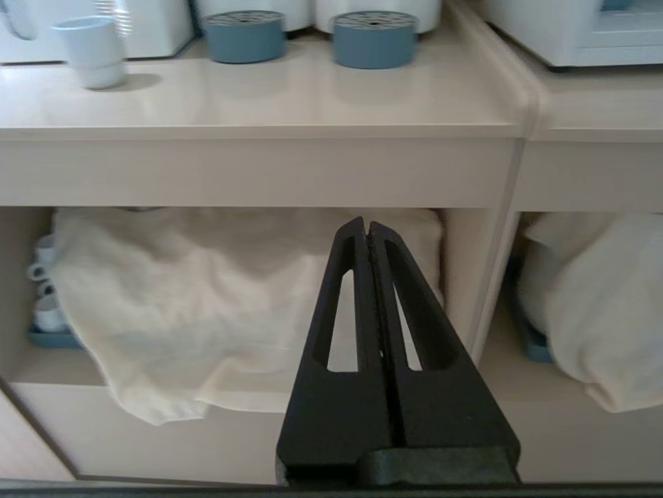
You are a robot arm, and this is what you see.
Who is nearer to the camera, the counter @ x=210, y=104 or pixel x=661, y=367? The counter @ x=210, y=104.
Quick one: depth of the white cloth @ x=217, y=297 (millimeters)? About 767 millimeters.
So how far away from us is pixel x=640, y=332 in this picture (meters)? About 0.734 meters.
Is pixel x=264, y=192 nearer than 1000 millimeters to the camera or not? Yes.
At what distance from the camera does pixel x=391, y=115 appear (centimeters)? About 48.3 centimeters.
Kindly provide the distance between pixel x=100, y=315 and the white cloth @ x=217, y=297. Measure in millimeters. About 229 millimeters.
